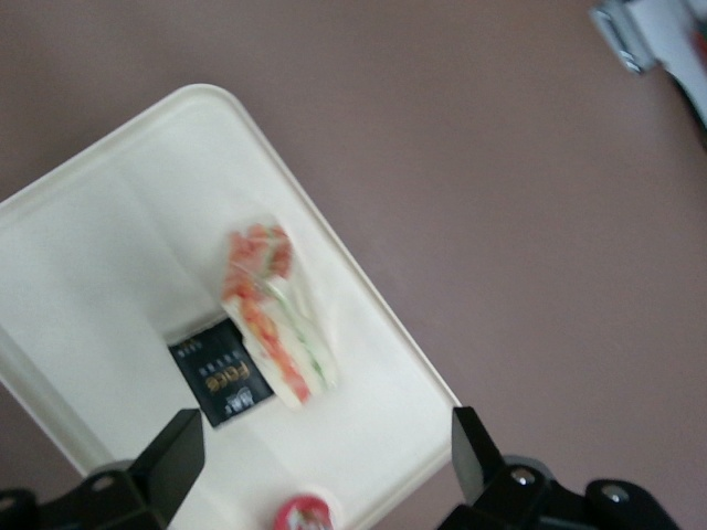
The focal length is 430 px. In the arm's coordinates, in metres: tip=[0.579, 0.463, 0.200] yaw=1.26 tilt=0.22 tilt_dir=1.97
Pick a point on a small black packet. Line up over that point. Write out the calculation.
Small black packet: pixel (221, 379)
Where the gripper would land: (309, 333)
Gap right in the picture ≈ -0.068 m
Gap up in the picture ≈ -0.029 m
Picture right, in the arm's axes = (cos(yaw), sin(yaw)) = (cos(1.26), sin(1.26)) = (0.306, 0.952)
Picture up, in the arm's axes = (-sin(yaw), cos(yaw)) = (-0.952, 0.306)
Move = gap right · picture right + gap up · picture up = -0.068 · (0.306, 0.952) + (-0.029) · (-0.952, 0.306) = (0.007, -0.074) m
Target = tip + move = (0.579, 0.463) + (0.007, -0.074) = (0.586, 0.389) m
Length of the move = √(0.007² + (-0.074)²) = 0.074 m
Lined up before moving (within 0.02 m)? 0.074 ≥ 0.02, so no
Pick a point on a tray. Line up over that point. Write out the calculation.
Tray: pixel (111, 242)
Where the gripper would land: (309, 333)
Gap right in the picture ≈ -0.154 m
Gap up in the picture ≈ 0.079 m
Picture right, in the arm's axes = (cos(yaw), sin(yaw)) = (cos(1.26), sin(1.26)) = (0.306, 0.952)
Picture up, in the arm's axes = (-sin(yaw), cos(yaw)) = (-0.952, 0.306)
Move = gap right · picture right + gap up · picture up = -0.154 · (0.306, 0.952) + 0.079 · (-0.952, 0.306) = (-0.122, -0.122) m
Target = tip + move = (0.579, 0.463) + (-0.122, -0.122) = (0.457, 0.341) m
Length of the move = √((-0.122)² + (-0.122)²) = 0.173 m
Lined up before moving (within 0.02 m)? 0.173 ≥ 0.02, so no
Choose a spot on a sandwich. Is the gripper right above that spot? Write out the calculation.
Sandwich: pixel (271, 319)
Where the gripper would land: (309, 333)
Gap right in the picture ≈ -0.030 m
Gap up in the picture ≈ 0.015 m
Picture right, in the arm's axes = (cos(yaw), sin(yaw)) = (cos(1.26), sin(1.26)) = (0.306, 0.952)
Picture up, in the arm's axes = (-sin(yaw), cos(yaw)) = (-0.952, 0.306)
Move = gap right · picture right + gap up · picture up = -0.030 · (0.306, 0.952) + 0.015 · (-0.952, 0.306) = (-0.023, -0.024) m
Target = tip + move = (0.579, 0.463) + (-0.023, -0.024) = (0.556, 0.439) m
Length of the move = √((-0.023)² + (-0.024)²) = 0.033 m
Lined up (within 0.02 m)? 0.033 ≥ 0.02, so no
